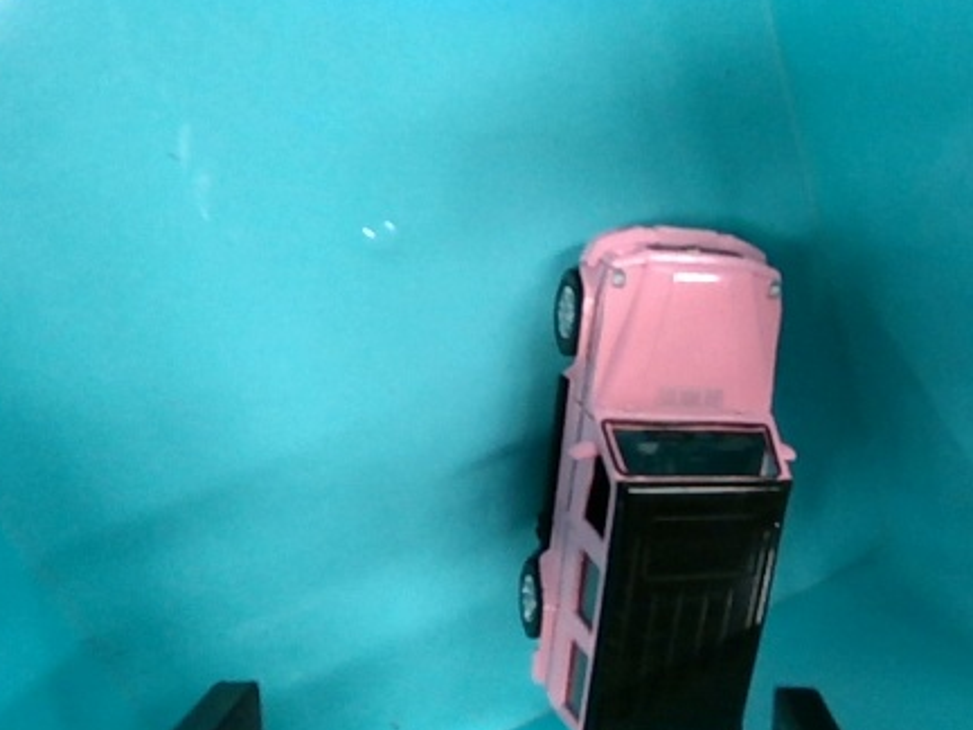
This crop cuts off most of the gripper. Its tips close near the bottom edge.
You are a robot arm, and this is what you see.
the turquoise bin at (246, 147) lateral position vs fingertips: left 2.7 inches
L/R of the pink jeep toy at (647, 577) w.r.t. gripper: right
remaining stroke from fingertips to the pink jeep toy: 1.4 inches
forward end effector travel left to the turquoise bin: 2.1 inches
